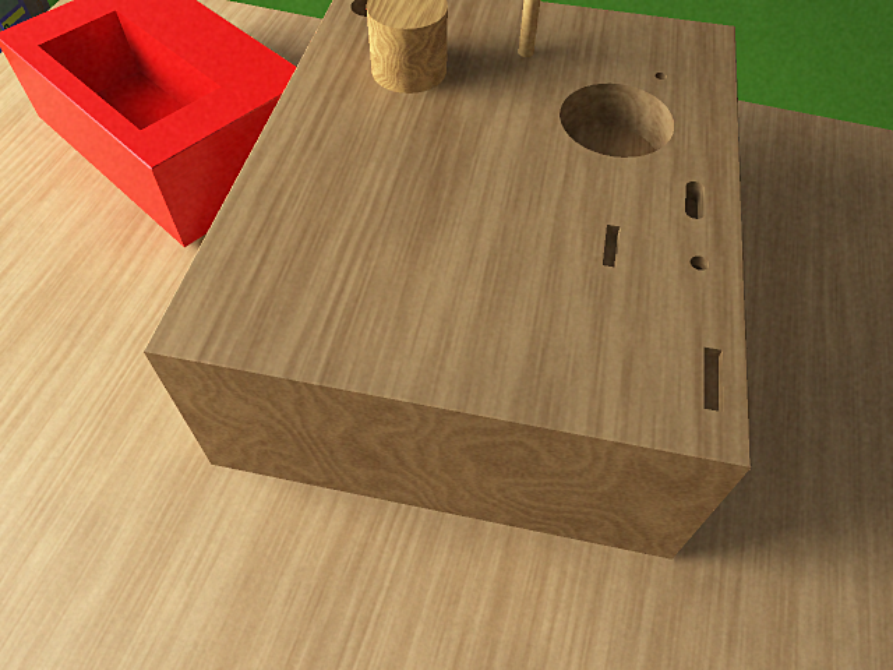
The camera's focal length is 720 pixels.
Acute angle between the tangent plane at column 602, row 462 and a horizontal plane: 90 deg
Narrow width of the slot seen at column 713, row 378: 0.5 cm
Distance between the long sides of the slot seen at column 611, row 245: 0.4 cm
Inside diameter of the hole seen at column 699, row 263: 0.6 cm
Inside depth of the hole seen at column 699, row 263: 0.5 cm
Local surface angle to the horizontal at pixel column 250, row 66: 0 deg
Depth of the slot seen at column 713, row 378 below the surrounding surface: 0.4 cm
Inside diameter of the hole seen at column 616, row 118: 4.2 cm
